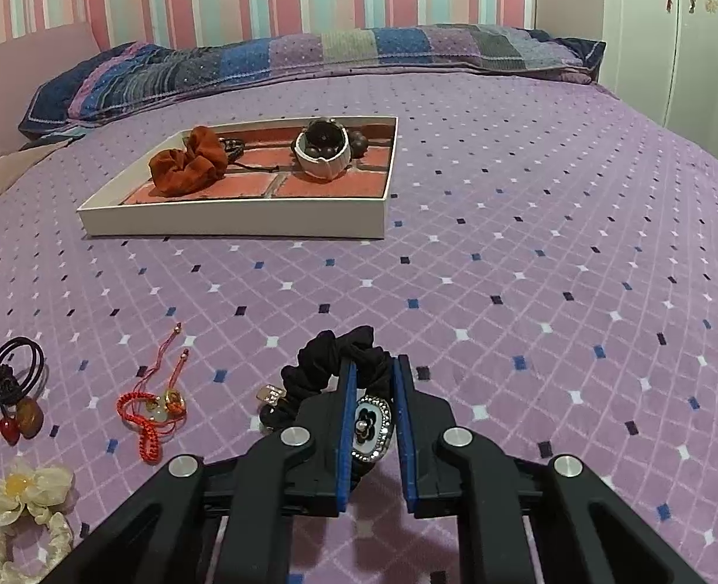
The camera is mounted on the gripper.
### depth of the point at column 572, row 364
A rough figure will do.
Seen from the camera, the point at column 572, row 364 lies at a depth of 7 in.

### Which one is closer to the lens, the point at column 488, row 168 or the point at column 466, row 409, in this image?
Of the two, the point at column 488, row 168 and the point at column 466, row 409, the one nearest the camera is the point at column 466, row 409.

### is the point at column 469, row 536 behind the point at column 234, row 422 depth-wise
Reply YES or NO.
NO.

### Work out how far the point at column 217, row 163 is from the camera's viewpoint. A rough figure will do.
From the look of it, the point at column 217, row 163 is 15 in from the camera.

